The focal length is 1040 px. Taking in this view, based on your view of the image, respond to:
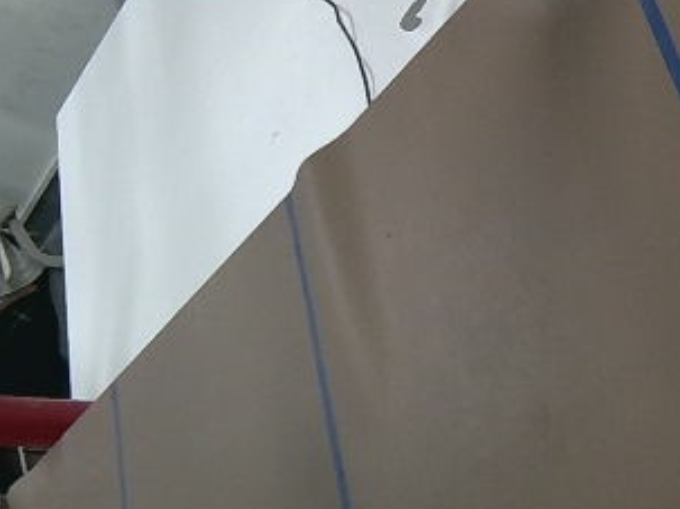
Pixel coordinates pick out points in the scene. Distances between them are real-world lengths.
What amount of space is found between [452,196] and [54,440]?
836 millimetres

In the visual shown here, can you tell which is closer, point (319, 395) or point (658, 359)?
point (658, 359)

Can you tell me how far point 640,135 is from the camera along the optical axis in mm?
588

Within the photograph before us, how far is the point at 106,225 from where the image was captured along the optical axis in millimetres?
1580

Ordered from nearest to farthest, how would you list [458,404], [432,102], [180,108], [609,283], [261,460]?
[609,283]
[458,404]
[432,102]
[261,460]
[180,108]

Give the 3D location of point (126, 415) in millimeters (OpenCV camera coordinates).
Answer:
(-231, 177, 1164)

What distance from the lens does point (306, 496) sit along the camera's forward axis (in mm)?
839

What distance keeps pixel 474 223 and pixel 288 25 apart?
56.4 centimetres

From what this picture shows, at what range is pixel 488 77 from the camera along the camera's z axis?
71.4 centimetres

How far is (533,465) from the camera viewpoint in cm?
62.8

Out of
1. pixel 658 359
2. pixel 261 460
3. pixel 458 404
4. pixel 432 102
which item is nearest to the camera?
pixel 658 359

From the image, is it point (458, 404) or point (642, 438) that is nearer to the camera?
point (642, 438)

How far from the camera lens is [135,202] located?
1500 millimetres

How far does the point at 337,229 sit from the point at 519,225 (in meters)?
0.218

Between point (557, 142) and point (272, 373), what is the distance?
370mm

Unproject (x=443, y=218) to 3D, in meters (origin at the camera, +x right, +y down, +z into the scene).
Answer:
(0.074, -0.026, 0.735)

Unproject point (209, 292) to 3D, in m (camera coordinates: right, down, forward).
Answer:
(-0.126, 0.037, 1.030)

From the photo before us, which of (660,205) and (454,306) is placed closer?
(660,205)

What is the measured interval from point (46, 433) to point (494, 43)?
35.29 inches

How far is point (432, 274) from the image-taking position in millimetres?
737

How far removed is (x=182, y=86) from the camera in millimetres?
1420

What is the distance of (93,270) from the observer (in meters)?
1.608

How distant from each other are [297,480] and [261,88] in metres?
0.534
